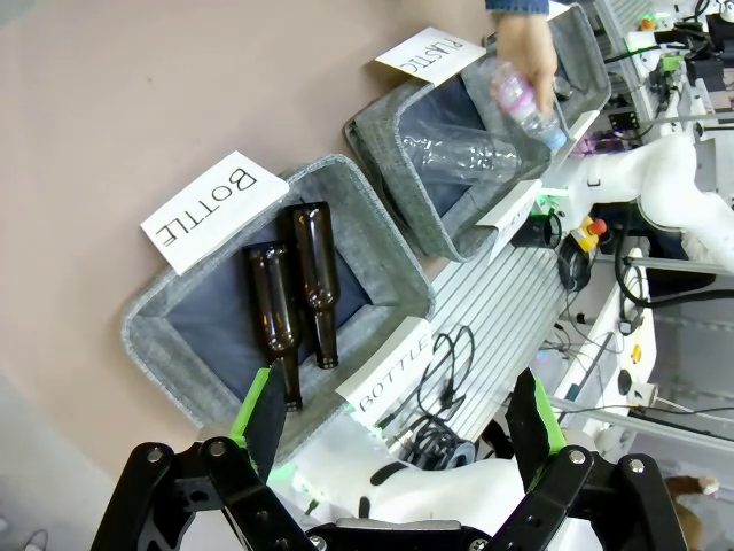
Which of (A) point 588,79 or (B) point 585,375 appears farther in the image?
(B) point 585,375

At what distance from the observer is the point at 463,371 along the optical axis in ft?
2.647

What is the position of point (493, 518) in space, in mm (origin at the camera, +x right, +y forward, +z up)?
(124, 379, -231)

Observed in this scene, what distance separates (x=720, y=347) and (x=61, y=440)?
2.937 m

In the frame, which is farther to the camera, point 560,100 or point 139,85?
point 560,100

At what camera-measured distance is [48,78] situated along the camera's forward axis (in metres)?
0.279

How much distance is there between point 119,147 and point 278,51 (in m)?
0.206

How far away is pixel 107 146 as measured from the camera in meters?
0.334

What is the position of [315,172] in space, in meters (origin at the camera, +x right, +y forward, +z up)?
(-0.062, 0.419, 0.130)

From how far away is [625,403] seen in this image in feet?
3.647

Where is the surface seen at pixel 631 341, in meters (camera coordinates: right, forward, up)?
(0.777, 1.089, -0.135)

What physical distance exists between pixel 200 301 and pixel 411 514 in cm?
34.2

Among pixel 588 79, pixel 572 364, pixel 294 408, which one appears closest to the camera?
pixel 294 408

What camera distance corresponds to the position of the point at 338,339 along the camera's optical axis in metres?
0.509

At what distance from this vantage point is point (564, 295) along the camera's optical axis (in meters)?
1.009

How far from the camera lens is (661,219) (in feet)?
2.116

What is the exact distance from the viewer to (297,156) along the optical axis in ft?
1.478

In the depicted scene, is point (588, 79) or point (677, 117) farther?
point (677, 117)

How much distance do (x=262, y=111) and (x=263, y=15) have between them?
0.391 ft

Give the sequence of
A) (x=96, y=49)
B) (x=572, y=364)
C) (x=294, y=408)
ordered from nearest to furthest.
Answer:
(x=96, y=49) < (x=294, y=408) < (x=572, y=364)

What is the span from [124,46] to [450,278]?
62.5 cm

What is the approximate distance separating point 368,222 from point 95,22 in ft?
1.247

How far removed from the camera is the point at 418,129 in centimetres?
50.6
